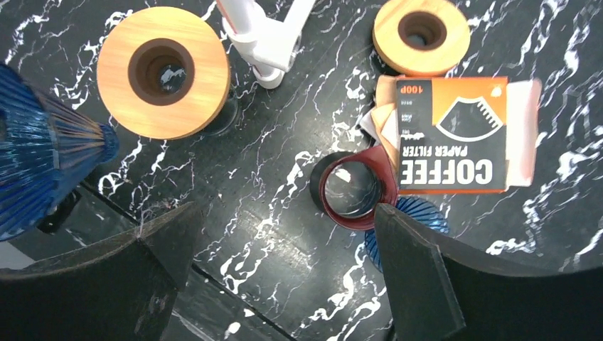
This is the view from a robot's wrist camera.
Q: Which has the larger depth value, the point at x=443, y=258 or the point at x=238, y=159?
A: the point at x=238, y=159
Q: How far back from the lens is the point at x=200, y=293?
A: 43 cm
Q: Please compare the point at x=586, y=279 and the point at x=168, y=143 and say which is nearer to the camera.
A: the point at x=586, y=279
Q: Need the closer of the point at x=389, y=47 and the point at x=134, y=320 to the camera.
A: the point at x=134, y=320
